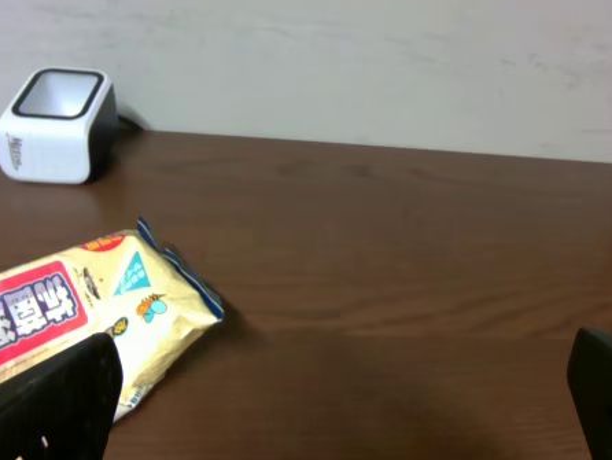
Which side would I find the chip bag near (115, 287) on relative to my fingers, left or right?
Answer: left
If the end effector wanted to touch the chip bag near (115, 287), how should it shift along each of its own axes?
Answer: left: 5.3 inches, then down: 3.3 inches, then forward: 6.0 inches
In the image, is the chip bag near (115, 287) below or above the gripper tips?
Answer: above
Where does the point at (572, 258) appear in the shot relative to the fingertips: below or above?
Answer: above
